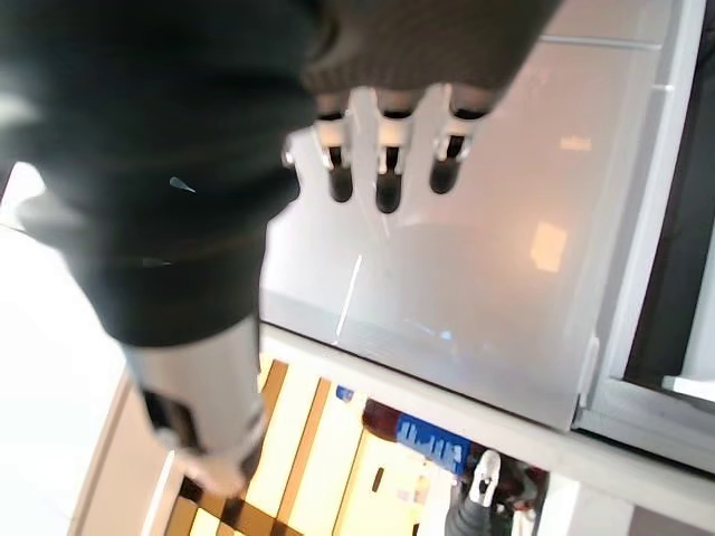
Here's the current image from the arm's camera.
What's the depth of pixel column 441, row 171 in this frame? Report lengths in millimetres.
170 millimetres
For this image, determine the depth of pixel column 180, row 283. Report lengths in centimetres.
6.4 centimetres
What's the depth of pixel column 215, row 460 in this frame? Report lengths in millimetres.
94 millimetres
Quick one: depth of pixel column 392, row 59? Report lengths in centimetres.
6.7 centimetres
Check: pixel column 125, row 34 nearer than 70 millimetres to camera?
Yes
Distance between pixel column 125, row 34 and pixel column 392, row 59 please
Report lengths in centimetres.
4.6 centimetres
